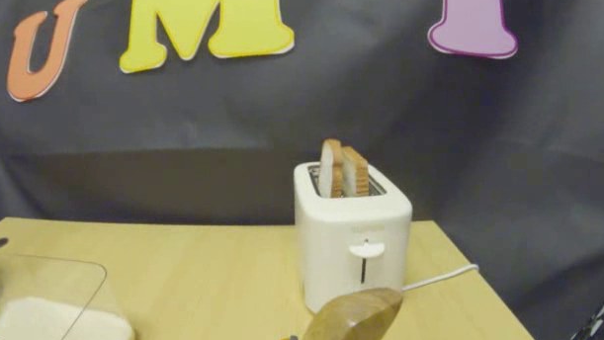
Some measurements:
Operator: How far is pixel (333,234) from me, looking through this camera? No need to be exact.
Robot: It's about 0.32 m away.
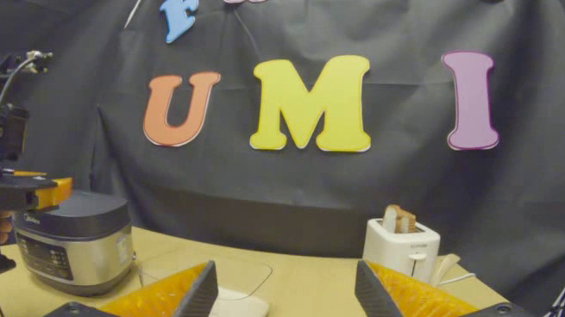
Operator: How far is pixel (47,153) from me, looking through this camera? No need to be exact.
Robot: It's about 0.85 m away.
